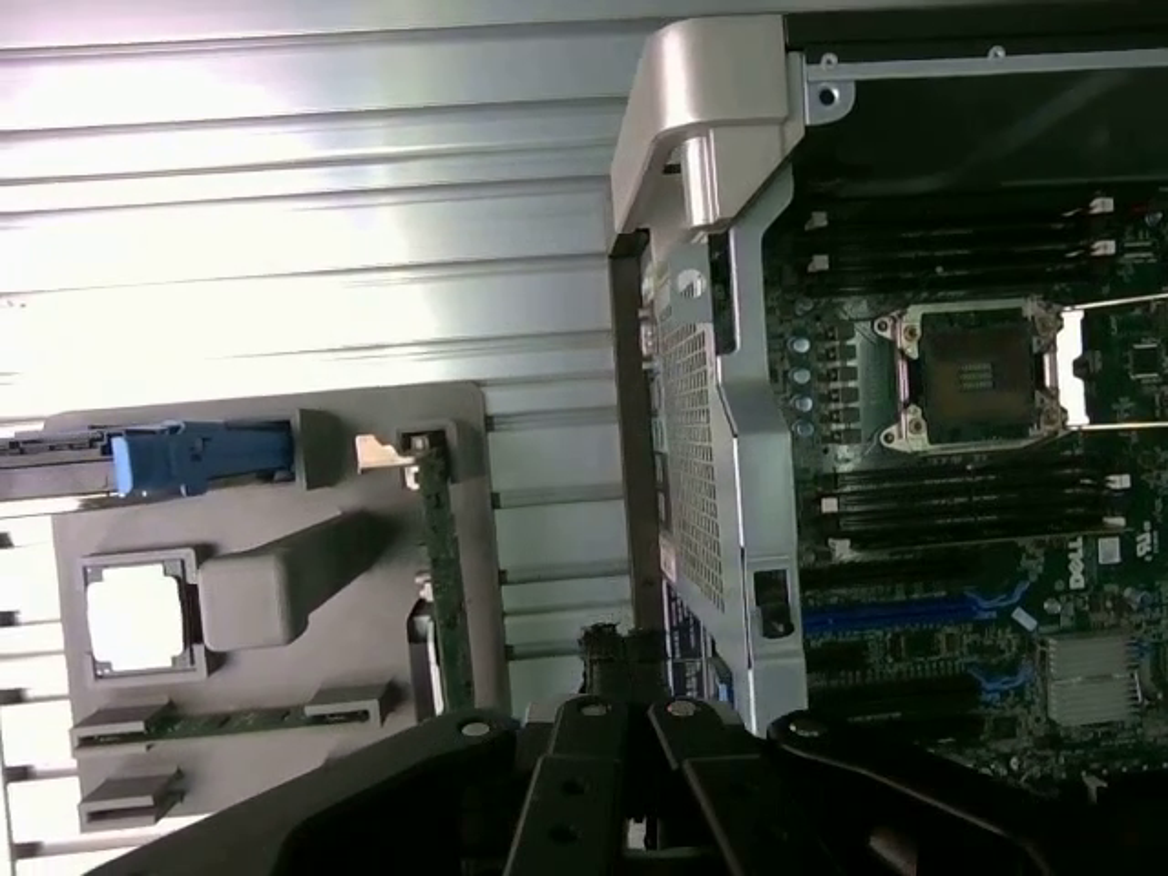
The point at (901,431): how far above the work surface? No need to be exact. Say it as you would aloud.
two centimetres
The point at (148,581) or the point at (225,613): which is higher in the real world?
the point at (225,613)
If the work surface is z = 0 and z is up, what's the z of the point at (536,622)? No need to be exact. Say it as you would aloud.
zero centimetres
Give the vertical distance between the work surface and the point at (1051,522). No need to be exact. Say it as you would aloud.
two centimetres
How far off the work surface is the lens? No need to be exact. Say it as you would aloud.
thirty-seven centimetres
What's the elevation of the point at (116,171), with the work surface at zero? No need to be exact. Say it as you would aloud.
zero centimetres
